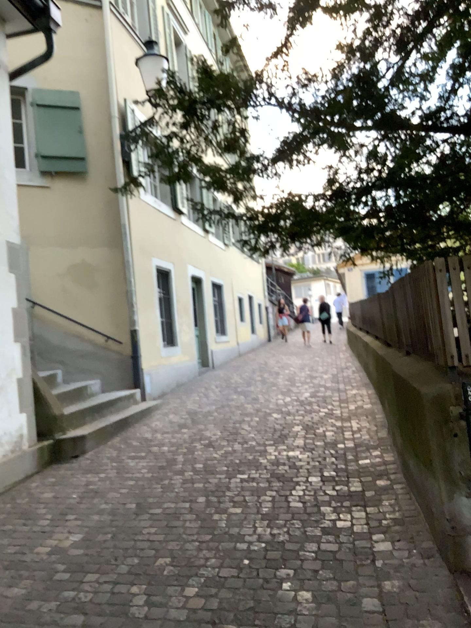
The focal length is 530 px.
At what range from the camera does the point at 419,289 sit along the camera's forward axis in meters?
2.99

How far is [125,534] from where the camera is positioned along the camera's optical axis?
3346mm

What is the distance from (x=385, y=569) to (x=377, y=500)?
857 millimetres

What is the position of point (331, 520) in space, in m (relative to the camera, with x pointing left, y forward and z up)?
(-0.61, 3.33, -1.35)

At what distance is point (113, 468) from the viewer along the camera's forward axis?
462 centimetres

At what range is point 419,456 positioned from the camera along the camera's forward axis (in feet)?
9.46

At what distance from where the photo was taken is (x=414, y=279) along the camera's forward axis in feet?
9.78

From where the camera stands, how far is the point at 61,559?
3088 millimetres

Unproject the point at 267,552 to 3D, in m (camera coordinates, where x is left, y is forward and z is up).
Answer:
(-0.19, 3.00, -1.40)

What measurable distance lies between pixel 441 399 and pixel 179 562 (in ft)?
5.55

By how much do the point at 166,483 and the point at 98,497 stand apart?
0.54 meters

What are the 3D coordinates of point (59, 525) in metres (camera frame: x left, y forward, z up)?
(1.19, 3.55, -1.47)

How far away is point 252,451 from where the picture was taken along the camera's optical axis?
4.91 metres

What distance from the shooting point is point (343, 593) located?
2539mm

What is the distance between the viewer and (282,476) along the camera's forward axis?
13.8 ft
